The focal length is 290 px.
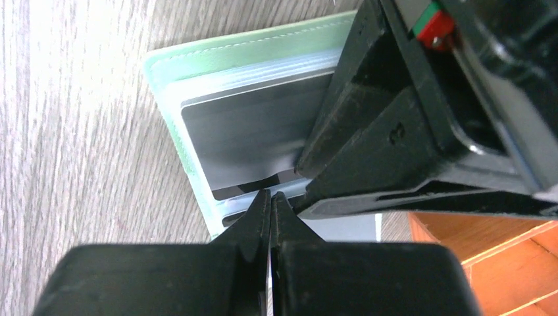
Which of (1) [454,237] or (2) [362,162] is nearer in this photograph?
(2) [362,162]

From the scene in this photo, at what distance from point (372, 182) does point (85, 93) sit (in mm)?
112

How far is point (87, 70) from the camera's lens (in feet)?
0.355

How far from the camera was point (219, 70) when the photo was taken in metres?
0.117

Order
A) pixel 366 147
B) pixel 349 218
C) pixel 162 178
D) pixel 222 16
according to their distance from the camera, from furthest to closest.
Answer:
pixel 349 218 > pixel 162 178 > pixel 222 16 > pixel 366 147

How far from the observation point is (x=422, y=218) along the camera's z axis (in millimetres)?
174

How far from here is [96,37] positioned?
0.103 meters

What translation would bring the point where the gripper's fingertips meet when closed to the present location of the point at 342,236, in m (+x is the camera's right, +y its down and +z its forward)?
(0.046, 0.030, 0.033)

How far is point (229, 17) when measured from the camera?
0.360ft

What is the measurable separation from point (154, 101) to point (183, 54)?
0.023 meters

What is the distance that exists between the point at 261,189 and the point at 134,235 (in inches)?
2.91

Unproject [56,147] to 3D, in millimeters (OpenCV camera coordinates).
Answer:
(-93, -6, 120)

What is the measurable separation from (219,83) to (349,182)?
69 mm

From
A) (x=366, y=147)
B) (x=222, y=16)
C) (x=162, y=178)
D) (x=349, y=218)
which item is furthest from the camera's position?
(x=349, y=218)

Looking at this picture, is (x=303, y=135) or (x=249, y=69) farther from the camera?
(x=303, y=135)

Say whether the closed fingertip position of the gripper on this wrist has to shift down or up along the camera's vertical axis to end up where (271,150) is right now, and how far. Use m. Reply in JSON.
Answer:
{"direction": "up", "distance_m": 0.024}

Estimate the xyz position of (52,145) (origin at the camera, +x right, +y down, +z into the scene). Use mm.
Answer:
(-95, -7, 119)

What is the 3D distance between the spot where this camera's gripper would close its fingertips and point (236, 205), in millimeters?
20

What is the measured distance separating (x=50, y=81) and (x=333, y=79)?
0.108 meters

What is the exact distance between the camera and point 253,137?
135mm

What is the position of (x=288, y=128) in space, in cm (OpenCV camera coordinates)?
(0.6, -1.6, 13.6)

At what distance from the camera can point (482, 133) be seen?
53mm

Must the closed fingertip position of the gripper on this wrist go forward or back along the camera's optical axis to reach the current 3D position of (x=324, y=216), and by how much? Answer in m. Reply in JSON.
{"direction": "back", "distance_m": 0.024}

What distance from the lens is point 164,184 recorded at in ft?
0.461

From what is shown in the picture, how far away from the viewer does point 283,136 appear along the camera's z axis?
138 millimetres

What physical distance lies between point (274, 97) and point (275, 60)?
1.6 centimetres

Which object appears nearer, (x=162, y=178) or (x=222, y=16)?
(x=222, y=16)
